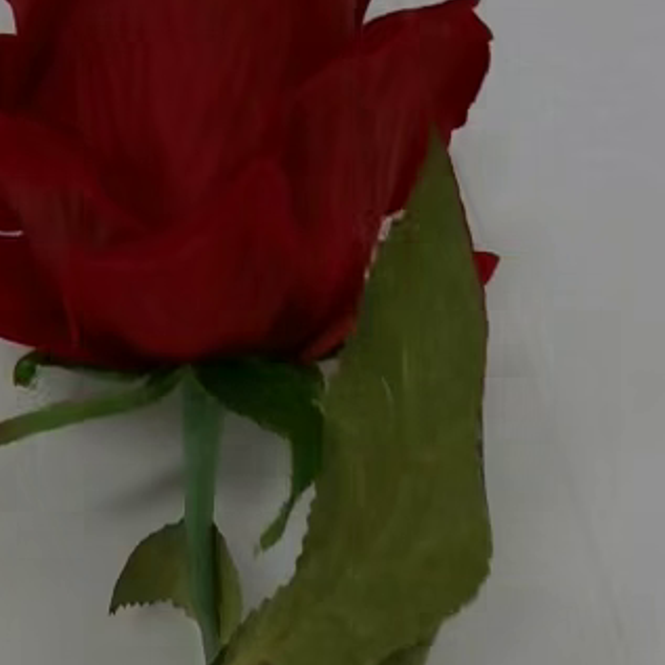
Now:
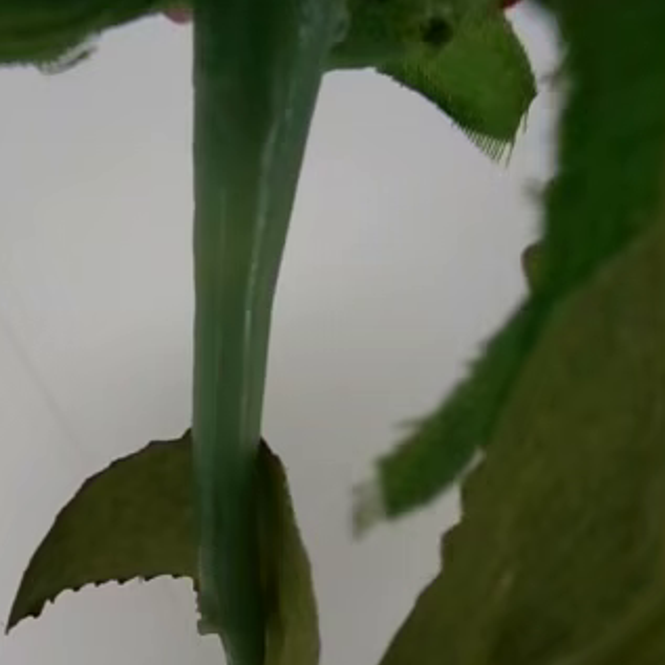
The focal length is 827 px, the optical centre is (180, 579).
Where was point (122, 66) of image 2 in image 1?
out of view
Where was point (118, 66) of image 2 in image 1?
out of view
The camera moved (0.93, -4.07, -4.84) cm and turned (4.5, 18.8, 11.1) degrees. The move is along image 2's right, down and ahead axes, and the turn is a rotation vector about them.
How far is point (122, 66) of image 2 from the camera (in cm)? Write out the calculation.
In image 1: out of view, so can't triangulate
Depth ≈ 23.3 cm
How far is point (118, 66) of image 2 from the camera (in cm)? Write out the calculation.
In image 1: out of view, so can't triangulate
Depth ≈ 23.3 cm
